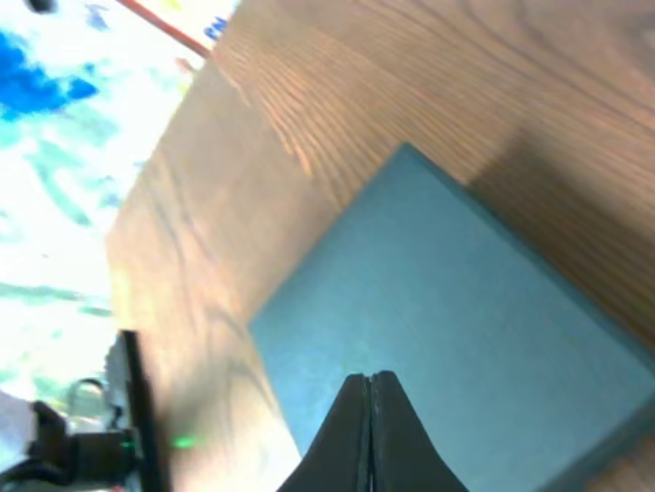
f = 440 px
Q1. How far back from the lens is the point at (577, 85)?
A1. 30.0 centimeters.

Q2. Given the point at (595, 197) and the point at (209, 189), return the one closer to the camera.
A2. The point at (595, 197).

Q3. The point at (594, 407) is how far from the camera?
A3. 17.1 centimeters.

